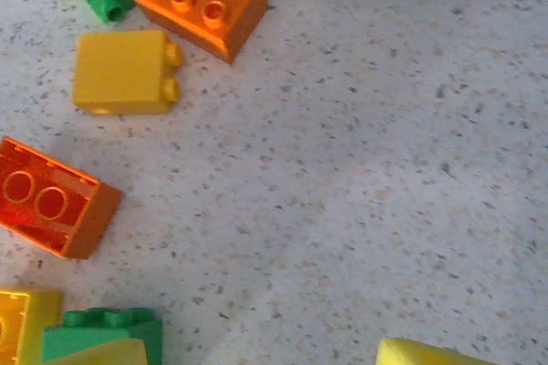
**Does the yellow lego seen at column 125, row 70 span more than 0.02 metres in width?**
Yep.

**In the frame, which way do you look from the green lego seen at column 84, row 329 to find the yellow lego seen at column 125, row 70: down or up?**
Up.

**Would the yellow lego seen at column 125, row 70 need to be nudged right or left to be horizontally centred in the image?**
Right.

